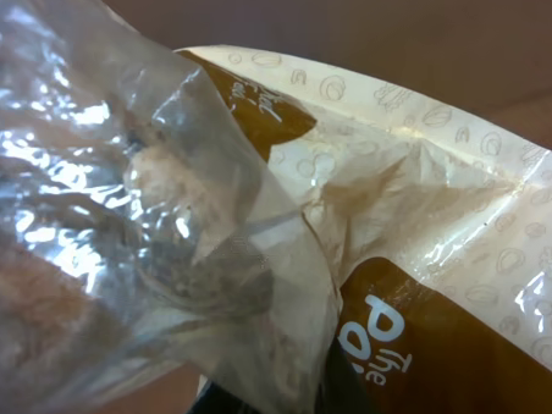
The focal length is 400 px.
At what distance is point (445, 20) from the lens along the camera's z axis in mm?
372

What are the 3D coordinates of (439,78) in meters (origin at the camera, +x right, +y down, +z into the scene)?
(0.183, -0.144, 0.436)

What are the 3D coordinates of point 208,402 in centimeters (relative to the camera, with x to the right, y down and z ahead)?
(-1.0, 3.0, 6.1)

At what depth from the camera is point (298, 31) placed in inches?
14.23

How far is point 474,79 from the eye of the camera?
1.464 feet

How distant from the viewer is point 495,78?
0.450m

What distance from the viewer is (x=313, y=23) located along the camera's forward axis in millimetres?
359

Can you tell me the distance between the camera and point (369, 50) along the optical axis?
38.9 cm

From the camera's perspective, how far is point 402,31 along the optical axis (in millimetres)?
376

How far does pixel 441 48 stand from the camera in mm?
400

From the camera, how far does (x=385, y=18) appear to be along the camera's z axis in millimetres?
363
